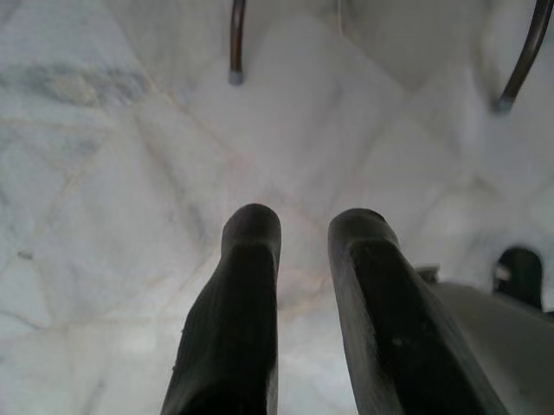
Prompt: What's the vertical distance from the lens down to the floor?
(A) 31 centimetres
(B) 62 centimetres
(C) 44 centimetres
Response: (B)

